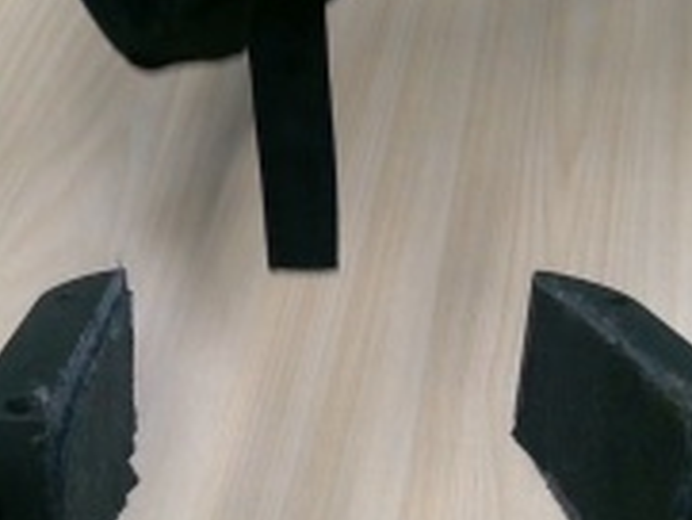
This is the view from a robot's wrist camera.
camera-to-point (407,449) distance	252 millimeters
the strap at (292,128) or point (21,422) nearer camera	point (21,422)
point (380,514) depth estimate	239 millimeters
